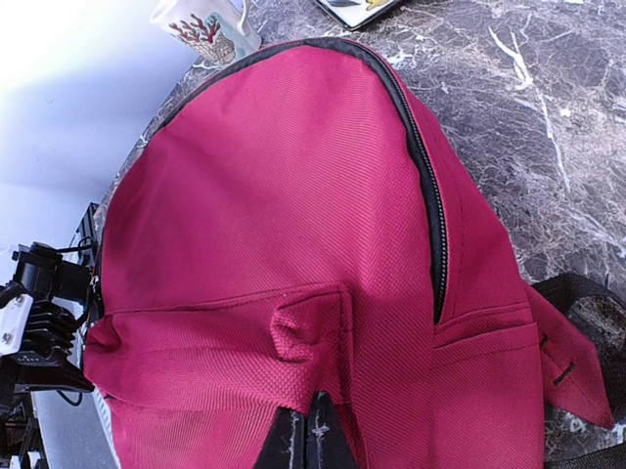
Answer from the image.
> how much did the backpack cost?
can't tell from the photo
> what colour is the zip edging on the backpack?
black
> How far is it from the cup near (x=205, y=27) over to pixel (x=498, y=72)? Measure in cm.
33.6
> In terms of distance from the camera, does pixel (x=498, y=72) exceed pixel (x=299, y=440)? Answer yes or no.
yes
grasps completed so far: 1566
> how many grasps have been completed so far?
1566 grasps
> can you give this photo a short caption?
a backpack on a marbled surface
> By what amount is the cup near (x=205, y=27) deeper than pixel (x=302, y=454)? Measure in cm.
28.8
